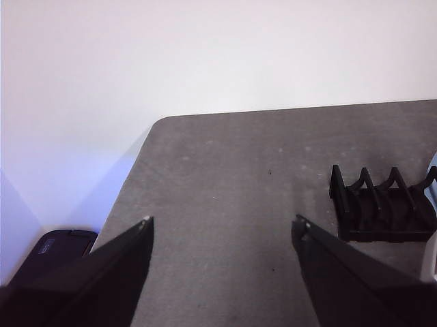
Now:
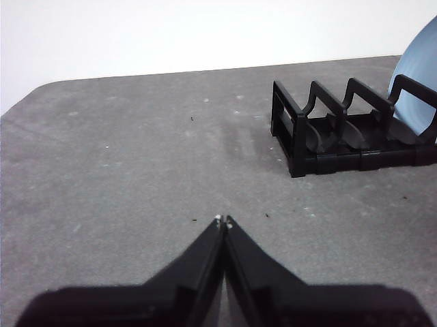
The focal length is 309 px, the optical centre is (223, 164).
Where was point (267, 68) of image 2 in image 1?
[334, 110]
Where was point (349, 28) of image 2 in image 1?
[414, 76]
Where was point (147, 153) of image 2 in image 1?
[240, 206]
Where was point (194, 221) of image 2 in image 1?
[273, 270]
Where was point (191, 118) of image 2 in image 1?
[269, 172]
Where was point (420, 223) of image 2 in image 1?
hidden
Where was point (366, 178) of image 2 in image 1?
[392, 250]
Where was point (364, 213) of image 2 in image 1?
hidden
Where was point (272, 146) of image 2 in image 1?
[329, 208]
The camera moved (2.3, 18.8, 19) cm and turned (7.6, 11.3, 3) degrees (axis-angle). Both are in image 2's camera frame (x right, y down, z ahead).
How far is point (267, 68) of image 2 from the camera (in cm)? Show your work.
Same point in image 1: (334, 110)
Lens distortion: small
Corrected for the turn = (334, 110) rotated by (-7.6, -11.3, -3) degrees = (266, 149)
Shift in y = 149 − 68 = 81 px
Pixels from centre = 149 − 164 = -15 px
Depth = (focal length × move down − pixels from centre × move ahead) / shift = (309 × 18.8 − (-15) × 19) / 81 = (5809.2 − (-285)) / 81 = 6094.2 / 81 = 75.2 cm
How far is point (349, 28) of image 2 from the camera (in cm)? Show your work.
Same point in image 1: (414, 76)
Lens distortion: small
Corrected for the turn = (414, 76) rotated by (-7.6, -11.3, -3) degrees = (331, 118)
Shift in y = 118 − 28 = 90 px
Pixels from centre = 118 − 164 = -46 px
Depth = (focal length × move down − pixels from centre × move ahead) / shift = (309 × 18.8 − (-46) × 19) / 90 = (5809.2 − (-874)) / 90 = 6683.2 / 90 = 74.3 cm
